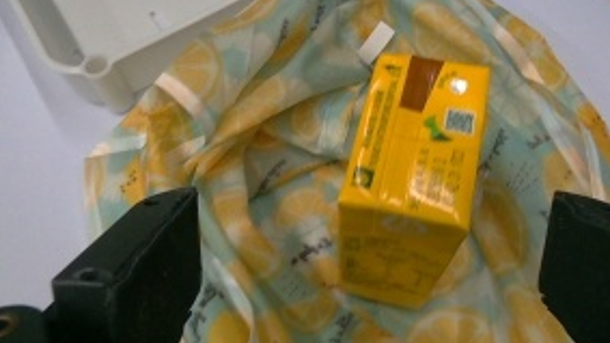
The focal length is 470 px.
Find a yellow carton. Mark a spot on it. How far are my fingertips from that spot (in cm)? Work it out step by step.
Where the fingertips would meet: at (362, 206), depth ≈ 11.2 cm
Yellow carton: at (412, 167), depth ≈ 14.7 cm
Ahead = object depth - fingertip depth = 14.7 - 11.2 = 3.5 cm
Right of the fingertips ≈ 1.9 cm
Down from the fingertips ≈ -1.0 cm
Total distance = √(ahead² + right² + down²) = √(3.5² + 1.9² + (-1.0)²) = 4.1 cm
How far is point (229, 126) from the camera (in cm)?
22.4
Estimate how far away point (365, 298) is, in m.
0.23
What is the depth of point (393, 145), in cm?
15.1
